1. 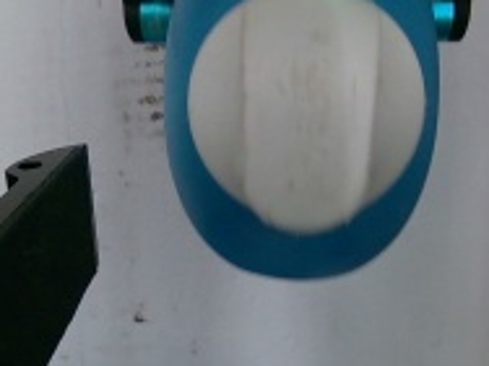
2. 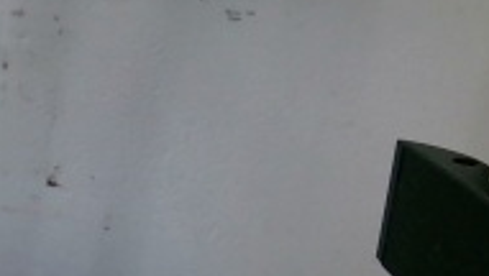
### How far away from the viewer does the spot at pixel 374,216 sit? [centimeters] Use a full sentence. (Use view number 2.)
From the lens, the spot at pixel 374,216 is about 33.8 centimeters away.

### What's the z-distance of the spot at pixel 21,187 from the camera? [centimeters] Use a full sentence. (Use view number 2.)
Along the camera's viewing axis, the spot at pixel 21,187 is 31.3 centimeters out.

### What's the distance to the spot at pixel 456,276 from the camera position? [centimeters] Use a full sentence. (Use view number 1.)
The z-distance from the camera to the spot at pixel 456,276 is 36.6 centimeters.

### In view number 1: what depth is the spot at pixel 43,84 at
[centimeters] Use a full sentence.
From the look of it, the spot at pixel 43,84 is 37.0 centimeters from the camera.

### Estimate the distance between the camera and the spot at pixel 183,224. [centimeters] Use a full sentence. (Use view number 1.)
The distance between the camera and the spot at pixel 183,224 comes out to 37.1 centimeters.

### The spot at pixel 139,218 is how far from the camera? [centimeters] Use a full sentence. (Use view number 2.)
The z-distance from the camera to the spot at pixel 139,218 is 32.2 centimeters.

